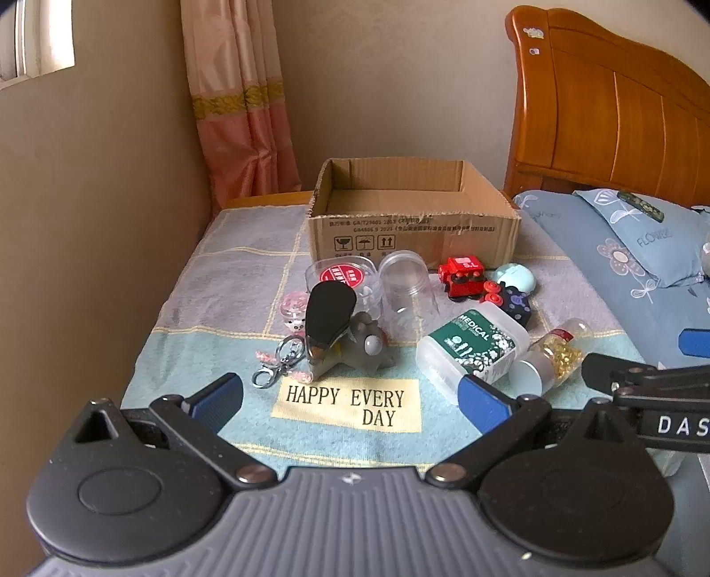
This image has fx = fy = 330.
<question>Where along the depth axis is the point at (625,218), counting from the camera?
A) 63 cm B) 124 cm C) 33 cm</question>
<answer>A</answer>
<question>Is the point at (148,159) further away from the camera than the point at (475,299)?
A) Yes B) No</question>
<answer>A</answer>
<question>Camera distance of the point at (397,79)?
A) 87 cm B) 46 cm</question>
<answer>A</answer>
